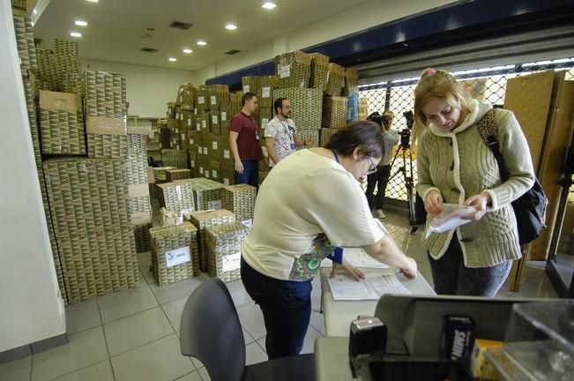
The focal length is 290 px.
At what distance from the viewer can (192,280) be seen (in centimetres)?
243

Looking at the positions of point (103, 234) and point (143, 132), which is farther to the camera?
point (143, 132)

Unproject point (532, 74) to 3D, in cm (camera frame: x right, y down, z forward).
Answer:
(182, -86, 213)

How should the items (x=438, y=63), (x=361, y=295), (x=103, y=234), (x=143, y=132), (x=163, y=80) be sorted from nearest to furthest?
(x=361, y=295) → (x=103, y=234) → (x=143, y=132) → (x=438, y=63) → (x=163, y=80)

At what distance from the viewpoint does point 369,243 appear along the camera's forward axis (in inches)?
36.1

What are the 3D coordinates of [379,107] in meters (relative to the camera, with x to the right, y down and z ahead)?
(1.42, -1.28, 4.40)

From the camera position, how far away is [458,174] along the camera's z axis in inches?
43.4

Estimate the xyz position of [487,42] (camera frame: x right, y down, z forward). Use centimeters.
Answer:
(200, -148, 288)

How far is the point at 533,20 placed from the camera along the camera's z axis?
2504 mm

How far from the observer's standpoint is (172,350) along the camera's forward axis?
65.7 inches

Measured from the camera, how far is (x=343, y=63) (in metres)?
4.32

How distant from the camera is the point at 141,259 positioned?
278 cm

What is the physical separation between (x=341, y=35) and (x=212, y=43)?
126 inches

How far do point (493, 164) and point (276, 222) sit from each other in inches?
32.8

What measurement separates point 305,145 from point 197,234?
1.79 meters

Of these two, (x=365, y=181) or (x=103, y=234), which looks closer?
(x=103, y=234)

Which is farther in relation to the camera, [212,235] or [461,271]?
[212,235]

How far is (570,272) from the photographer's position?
7.72 ft

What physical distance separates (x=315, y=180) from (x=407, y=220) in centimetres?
365

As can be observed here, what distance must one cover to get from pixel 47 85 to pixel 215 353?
2934 millimetres

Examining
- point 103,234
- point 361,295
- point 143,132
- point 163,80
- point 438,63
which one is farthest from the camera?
point 163,80

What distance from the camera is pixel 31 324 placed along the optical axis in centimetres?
159

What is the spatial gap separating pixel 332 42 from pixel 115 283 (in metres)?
4.13
